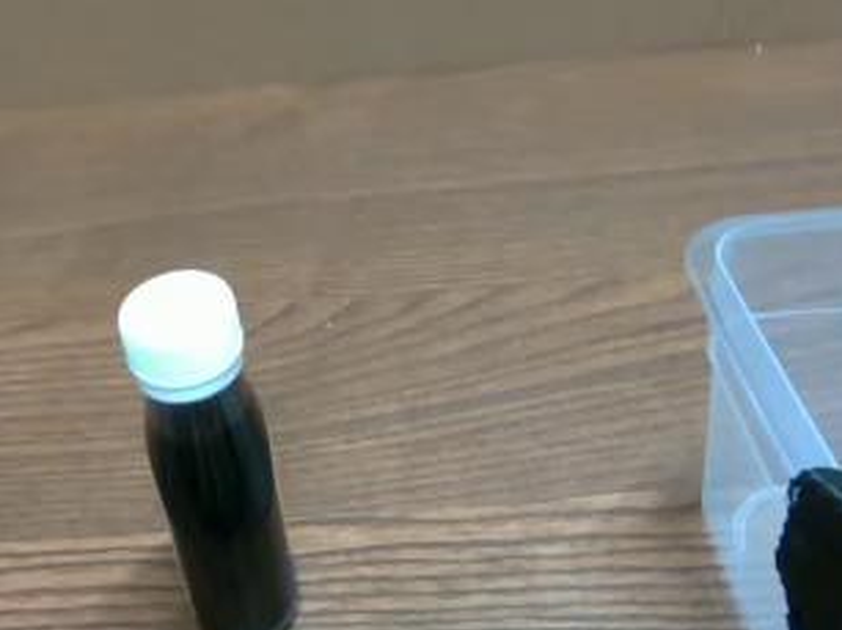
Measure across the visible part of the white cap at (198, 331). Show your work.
Physical span ≈ 2.8 cm
Edge pixels: (124, 350), (239, 322)
Apparent span = √((239 − 124)² + (350 − 322)²) = 118 px
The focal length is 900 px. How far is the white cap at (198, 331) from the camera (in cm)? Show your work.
Distance from the camera = focal length × physical span ÷ apparent span = 900 × 2.8 ÷ 118 = 21.4 cm
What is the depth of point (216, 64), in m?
0.61
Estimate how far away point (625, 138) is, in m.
0.51
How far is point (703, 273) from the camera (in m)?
0.24
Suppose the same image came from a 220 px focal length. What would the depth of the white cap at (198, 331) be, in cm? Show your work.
Distance from the camera = focal length × physical span ÷ apparent span = 220 × 2.8 ÷ 118 = 5.2 cm
